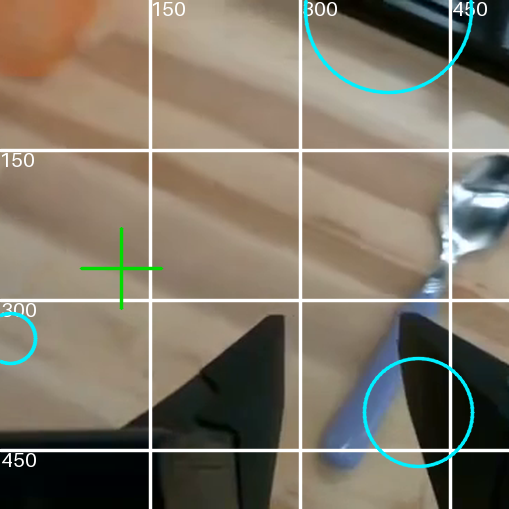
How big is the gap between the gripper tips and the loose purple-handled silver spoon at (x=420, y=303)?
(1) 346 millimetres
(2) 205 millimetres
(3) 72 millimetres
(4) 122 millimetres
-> 4
